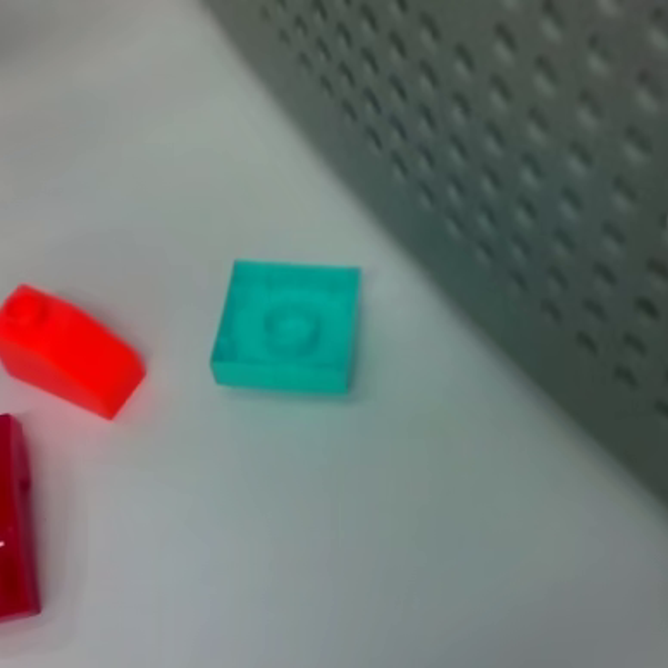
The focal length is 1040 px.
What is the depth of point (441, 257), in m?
0.229
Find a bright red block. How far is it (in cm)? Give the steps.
Position in the image: (66, 348)
Endpoints: (44, 389), (83, 311)
Size in the image = √((83 - 44)² + (389 - 311)²) = 87 px
Actual size ≈ 2.1 cm
Depth = focal length × actual size / size in the image = 1040 × 2.1 / 87 = 25.1 cm
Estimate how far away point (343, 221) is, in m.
0.273
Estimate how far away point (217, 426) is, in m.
0.244
